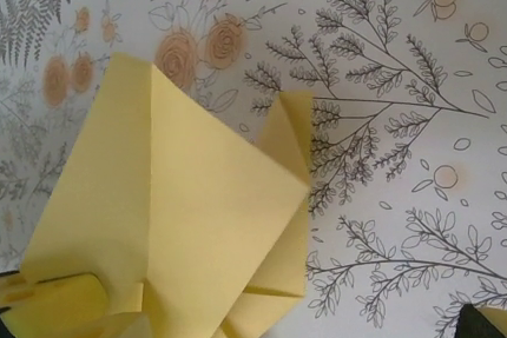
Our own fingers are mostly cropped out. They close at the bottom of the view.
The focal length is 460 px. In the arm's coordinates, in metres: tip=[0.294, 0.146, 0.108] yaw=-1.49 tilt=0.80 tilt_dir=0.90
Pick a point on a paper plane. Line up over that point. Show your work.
Paper plane: at (175, 191)
Where the gripper would land: (463, 263)
Error right in the picture ≈ -0.093 m
Error up in the picture ≈ 0.029 m
Picture right, in the arm's axes = (cos(yaw), sin(yaw)) = (cos(-1.49), sin(-1.49)) = (0.081, -0.997)
Picture up, in the arm's axes = (-sin(yaw), cos(yaw)) = (0.997, 0.081)
Move = error right · picture right + error up · picture up = -0.093 · (0.081, -0.997) + 0.029 · (0.997, 0.081) = (0.021, 0.095) m
Target = tip + move = (0.294, 0.146) + (0.021, 0.095) = (0.315, 0.241) m
Length of the move = √(0.021² + 0.095²) = 0.097 m
Lined up to begin with (within 0.02 m)? 0.097 ≥ 0.02, so no
